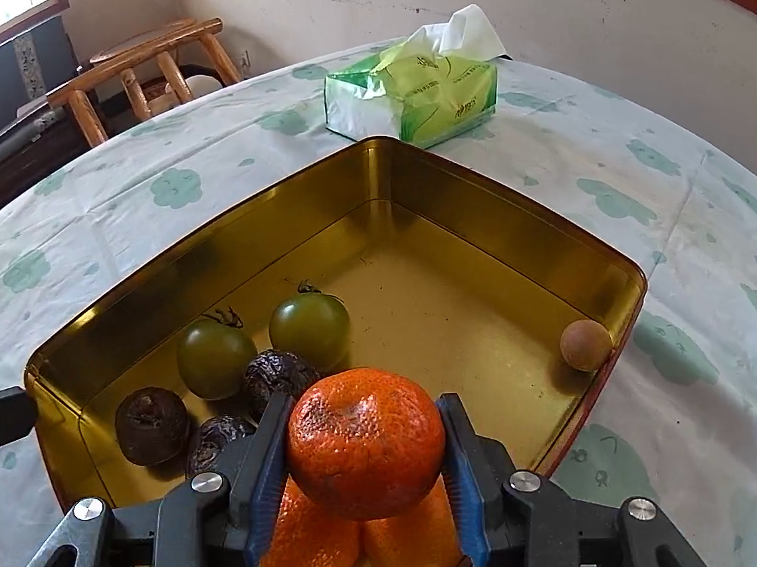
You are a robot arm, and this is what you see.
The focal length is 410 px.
Q: From this camera angle, which side of the mandarin @ (316, 548) should you search to find the dark wrinkled fruit @ (153, 422): right or left?
A: left
Q: If you sort the tangerine @ (364, 452) and the dark wrinkled fruit @ (153, 422) by x ascending, which is at index 0, the tangerine @ (364, 452) or the dark wrinkled fruit @ (153, 422)?
A: the dark wrinkled fruit
Q: In the OpenGL convention, where the camera looks down the negative z axis, which object has the more negative z value, the dark wrinkled fruit @ (153, 422) or the tangerine @ (364, 452)?
A: the dark wrinkled fruit
Q: Taking image rows numbered from the top, is the row of the tangerine @ (364, 452) minus the row of the mandarin @ (316, 548) negative or positive?
A: negative
